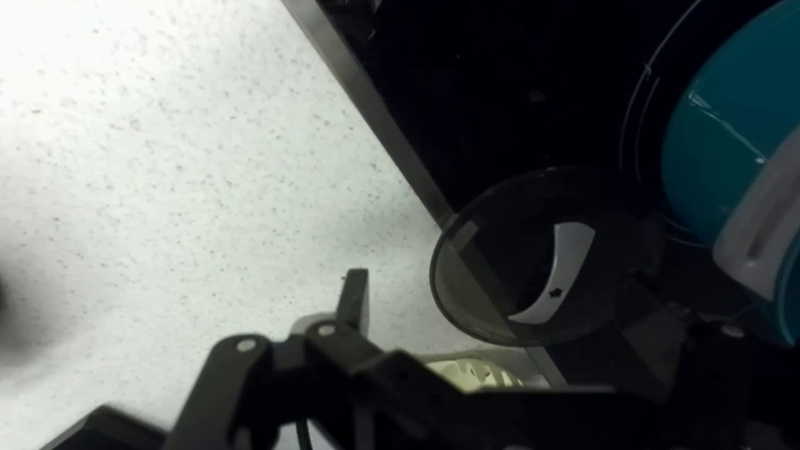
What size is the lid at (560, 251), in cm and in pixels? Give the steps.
Actual size: about 10.2 cm
Endpoints: (437, 302), (639, 219)
Size in the image = sqrt((639 - 437)^2 + (302 - 219)^2) = 218 px
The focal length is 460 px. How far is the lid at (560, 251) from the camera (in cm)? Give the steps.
Distance = focal length * actual size / size in the image = 460 * 10.2 / 218 = 21.5 cm
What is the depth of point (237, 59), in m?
0.164
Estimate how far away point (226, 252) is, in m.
0.220
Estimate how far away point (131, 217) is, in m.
0.204
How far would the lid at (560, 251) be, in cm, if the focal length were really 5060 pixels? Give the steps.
Distance = focal length * actual size / size in the image = 5060 * 10.2 / 218 = 236.8 cm
